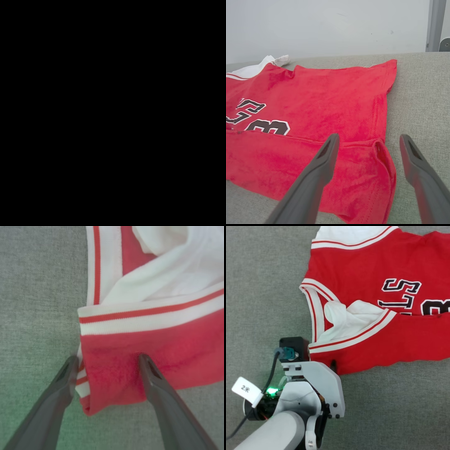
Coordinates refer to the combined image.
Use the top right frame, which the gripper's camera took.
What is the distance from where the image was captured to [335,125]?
0.218 meters

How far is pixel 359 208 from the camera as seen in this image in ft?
0.488

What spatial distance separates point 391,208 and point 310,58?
35.4cm

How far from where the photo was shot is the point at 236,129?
0.275 meters

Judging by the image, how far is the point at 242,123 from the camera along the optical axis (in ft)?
0.932

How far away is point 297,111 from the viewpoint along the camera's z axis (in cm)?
26.3

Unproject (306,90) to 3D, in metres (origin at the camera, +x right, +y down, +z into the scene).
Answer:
(-0.055, -0.037, 0.285)

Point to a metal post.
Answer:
(434,25)

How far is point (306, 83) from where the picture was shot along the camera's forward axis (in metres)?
0.294

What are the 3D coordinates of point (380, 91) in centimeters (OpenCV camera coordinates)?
(6.2, -3.1, 22.0)

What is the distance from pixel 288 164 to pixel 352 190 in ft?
0.291

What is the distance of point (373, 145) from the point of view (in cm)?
17.2

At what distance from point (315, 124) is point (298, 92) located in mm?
84

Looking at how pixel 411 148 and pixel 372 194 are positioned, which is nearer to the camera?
pixel 411 148

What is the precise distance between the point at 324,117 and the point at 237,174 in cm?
12.9

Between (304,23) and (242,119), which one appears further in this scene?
(304,23)

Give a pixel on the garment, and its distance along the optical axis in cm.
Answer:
(324, 93), 26.6 cm

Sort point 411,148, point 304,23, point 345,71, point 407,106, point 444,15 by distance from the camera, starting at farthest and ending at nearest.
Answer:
point 304,23 → point 444,15 → point 345,71 → point 407,106 → point 411,148

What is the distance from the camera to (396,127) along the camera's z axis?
0.640 feet
